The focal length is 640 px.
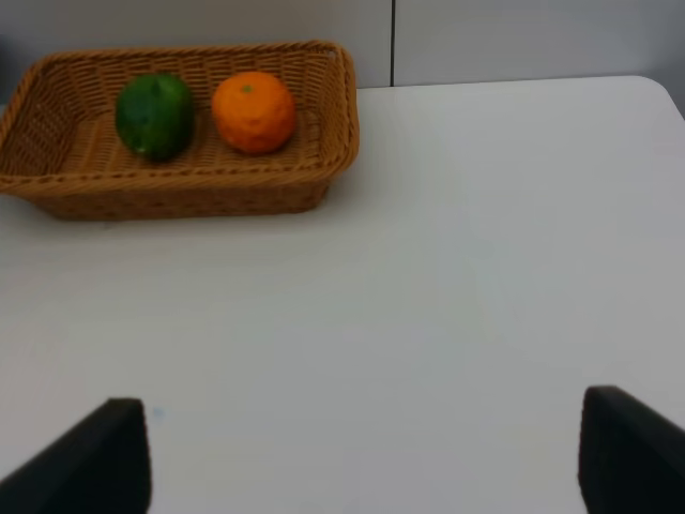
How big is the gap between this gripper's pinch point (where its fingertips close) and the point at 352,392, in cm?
31.6

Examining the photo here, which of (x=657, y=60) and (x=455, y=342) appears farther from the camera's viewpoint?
(x=657, y=60)

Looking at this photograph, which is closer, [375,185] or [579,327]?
[579,327]

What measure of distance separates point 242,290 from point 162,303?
0.200 ft

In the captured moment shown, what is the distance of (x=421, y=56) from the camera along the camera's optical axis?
2.166 ft

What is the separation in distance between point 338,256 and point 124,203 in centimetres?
17.8

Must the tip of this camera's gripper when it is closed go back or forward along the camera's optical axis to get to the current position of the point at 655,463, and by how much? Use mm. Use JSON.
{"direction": "back", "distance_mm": 28}

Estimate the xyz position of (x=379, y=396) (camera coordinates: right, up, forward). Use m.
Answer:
(0.025, -0.089, 0.428)

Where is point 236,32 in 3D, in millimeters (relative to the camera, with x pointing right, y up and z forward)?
(-103, 225, 637)

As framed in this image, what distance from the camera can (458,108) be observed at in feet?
2.148

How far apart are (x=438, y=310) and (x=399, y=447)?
0.114m

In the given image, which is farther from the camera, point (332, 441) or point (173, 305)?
point (173, 305)

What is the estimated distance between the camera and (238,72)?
0.624 meters

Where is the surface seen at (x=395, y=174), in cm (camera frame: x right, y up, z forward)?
(5.0, 8.0, 58.8)

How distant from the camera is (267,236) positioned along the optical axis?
53.9 centimetres

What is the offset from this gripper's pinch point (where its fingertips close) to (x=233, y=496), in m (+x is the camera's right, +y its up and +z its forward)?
(-0.068, -0.109, 0.266)

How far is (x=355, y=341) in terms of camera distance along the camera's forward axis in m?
0.459

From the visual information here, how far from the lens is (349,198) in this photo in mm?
567

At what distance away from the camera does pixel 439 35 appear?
2.108ft

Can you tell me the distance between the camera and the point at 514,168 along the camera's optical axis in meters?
0.585

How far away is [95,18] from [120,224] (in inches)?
8.56

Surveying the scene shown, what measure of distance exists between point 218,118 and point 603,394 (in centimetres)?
50.4

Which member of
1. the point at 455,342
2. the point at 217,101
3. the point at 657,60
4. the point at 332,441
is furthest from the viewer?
the point at 657,60

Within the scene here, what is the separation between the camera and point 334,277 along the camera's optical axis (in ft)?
1.648

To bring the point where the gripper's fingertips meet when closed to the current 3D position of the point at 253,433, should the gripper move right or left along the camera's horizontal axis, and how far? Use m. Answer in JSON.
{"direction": "left", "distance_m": 0.061}

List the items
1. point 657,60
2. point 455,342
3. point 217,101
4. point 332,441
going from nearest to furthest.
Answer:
point 332,441 → point 455,342 → point 217,101 → point 657,60

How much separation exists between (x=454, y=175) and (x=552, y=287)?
0.148 metres
